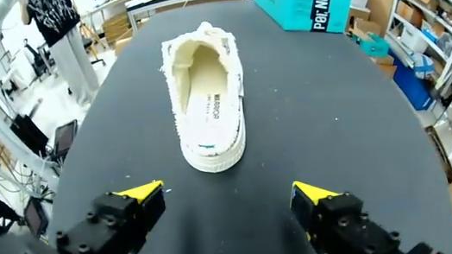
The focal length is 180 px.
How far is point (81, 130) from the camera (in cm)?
26.0
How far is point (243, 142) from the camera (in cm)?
21.3
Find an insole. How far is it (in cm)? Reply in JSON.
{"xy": [207, 104], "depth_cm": 24.4}
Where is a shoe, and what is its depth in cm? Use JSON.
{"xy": [201, 63], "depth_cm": 27.7}
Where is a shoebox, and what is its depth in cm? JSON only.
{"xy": [303, 3], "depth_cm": 37.7}
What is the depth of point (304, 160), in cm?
20.1
